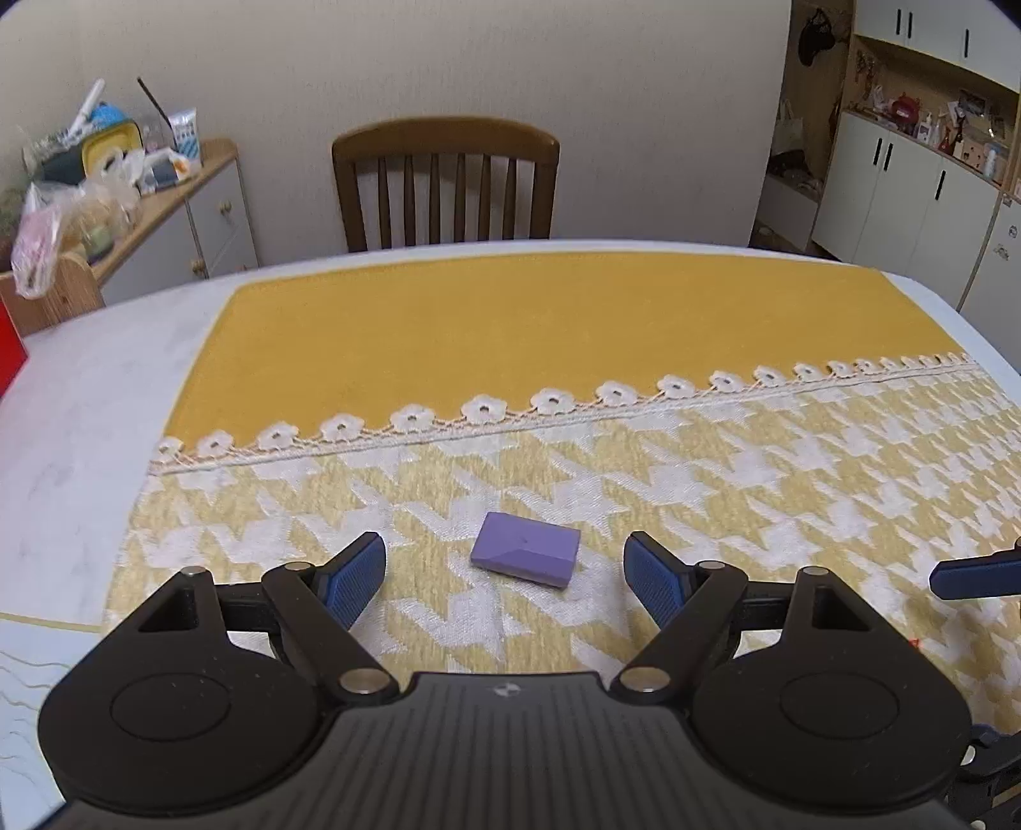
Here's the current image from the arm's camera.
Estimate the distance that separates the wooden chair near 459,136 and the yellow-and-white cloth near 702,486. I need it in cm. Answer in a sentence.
The yellow-and-white cloth near 702,486 lies at a distance from the wooden chair near 459,136 of about 83.1 centimetres.
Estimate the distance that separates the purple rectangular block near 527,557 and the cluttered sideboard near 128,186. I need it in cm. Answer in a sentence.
The cluttered sideboard near 128,186 lies at a distance from the purple rectangular block near 527,557 of about 69.1 centimetres.
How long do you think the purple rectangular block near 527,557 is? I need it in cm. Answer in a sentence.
The length of the purple rectangular block near 527,557 is about 3.7 centimetres.
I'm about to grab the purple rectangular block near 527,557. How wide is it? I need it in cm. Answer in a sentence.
The breadth of the purple rectangular block near 527,557 is about 2.2 centimetres.
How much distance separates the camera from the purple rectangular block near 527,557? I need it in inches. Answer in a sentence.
Looking through the camera, the purple rectangular block near 527,557 is about 6.5 inches away.
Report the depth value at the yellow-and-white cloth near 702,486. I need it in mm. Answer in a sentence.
The distance between the lens and the yellow-and-white cloth near 702,486 is 203 millimetres.
